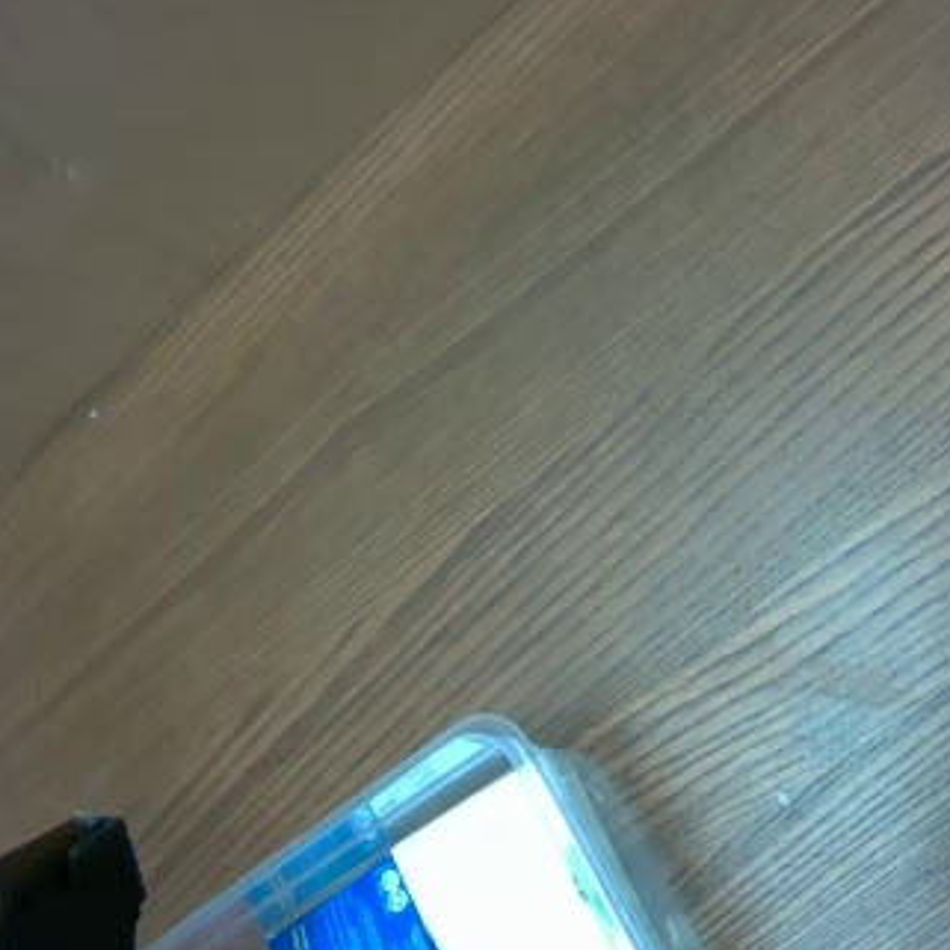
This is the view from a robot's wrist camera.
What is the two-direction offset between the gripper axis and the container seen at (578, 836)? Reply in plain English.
The in-plane displacement from the gripper axis to the container seen at (578, 836) amounts to 0.2 centimetres left and 20.7 centimetres down.

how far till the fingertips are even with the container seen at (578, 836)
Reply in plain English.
Only counting the approach direction, the container seen at (578, 836) is forward of the fingertip plane by 22.9 centimetres.

